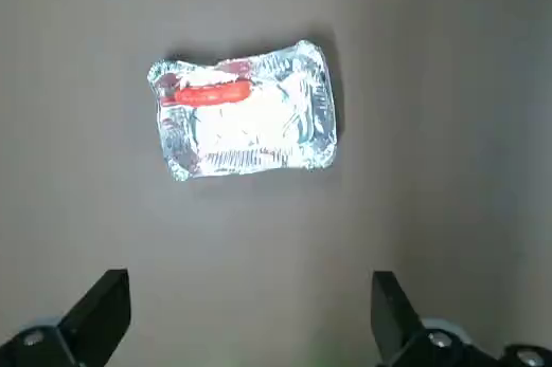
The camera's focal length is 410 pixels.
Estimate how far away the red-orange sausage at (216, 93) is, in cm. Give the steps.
Real size: about 9.7 cm
Edges: (175, 98), (250, 89)
Size in pixels = sqrt((250 - 175)^2 + (98 - 89)^2) = 76 px
Distance = focal length * real size / size in pixels = 410 * 9.7 / 76 = 52.3 cm
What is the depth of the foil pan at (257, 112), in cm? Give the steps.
Real size: about 22.6 cm
Edges: (158, 125), (332, 101)
Size in pixels = sqrt((332 - 158)^2 + (125 - 101)^2) = 176 px
Distance = focal length * real size / size in pixels = 410 * 22.6 / 176 = 52.6 cm
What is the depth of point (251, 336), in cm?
63.6
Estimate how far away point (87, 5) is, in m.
0.533
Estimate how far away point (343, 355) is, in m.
0.636
